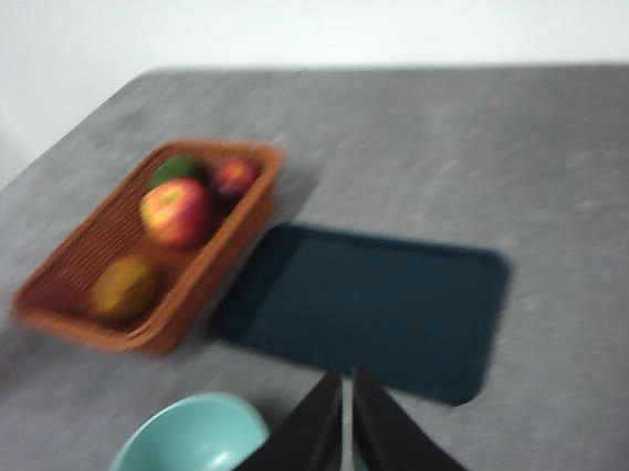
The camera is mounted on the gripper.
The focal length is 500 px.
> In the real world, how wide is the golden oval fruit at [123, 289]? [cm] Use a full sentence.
The golden oval fruit at [123, 289] is approximately 5.3 cm in width.
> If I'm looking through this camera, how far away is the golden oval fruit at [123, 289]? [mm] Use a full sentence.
The distance from the camera to the golden oval fruit at [123, 289] is 488 mm.
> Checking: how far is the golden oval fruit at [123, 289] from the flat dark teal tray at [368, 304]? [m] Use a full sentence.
Between the golden oval fruit at [123, 289] and the flat dark teal tray at [368, 304], the distance is 0.240 m.
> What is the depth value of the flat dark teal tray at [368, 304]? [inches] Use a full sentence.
Relative to the camera, the flat dark teal tray at [368, 304] sits at a depth of 18.5 in.
